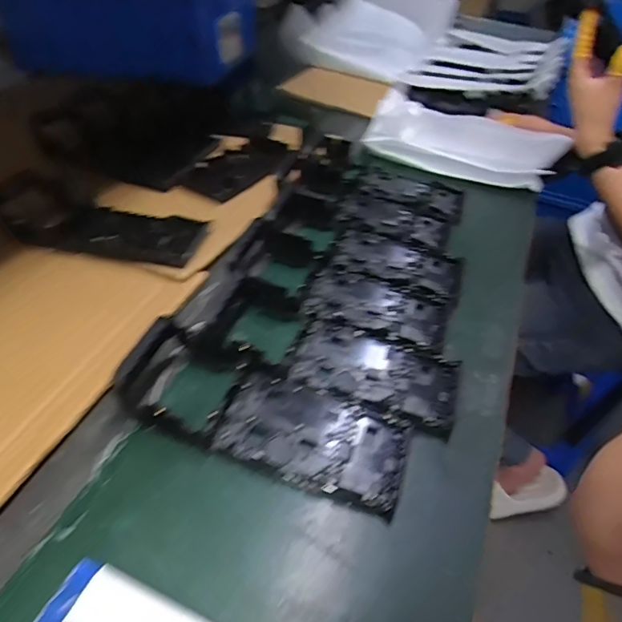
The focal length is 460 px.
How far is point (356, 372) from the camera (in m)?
0.36
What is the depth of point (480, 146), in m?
0.61
